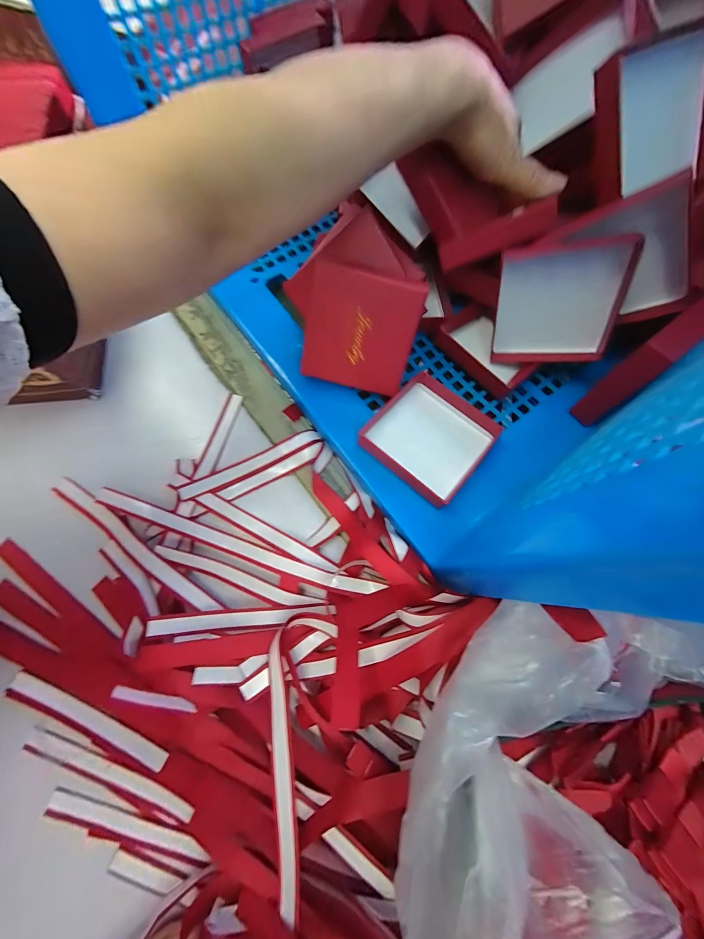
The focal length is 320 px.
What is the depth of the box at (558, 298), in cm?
27.2
